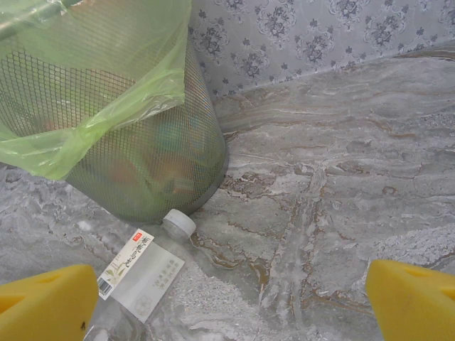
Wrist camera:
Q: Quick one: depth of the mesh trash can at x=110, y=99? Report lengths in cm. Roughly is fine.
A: 22 centimeters
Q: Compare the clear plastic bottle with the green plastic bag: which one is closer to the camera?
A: The green plastic bag
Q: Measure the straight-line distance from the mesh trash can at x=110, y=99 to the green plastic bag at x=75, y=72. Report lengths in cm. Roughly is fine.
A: 3 centimeters
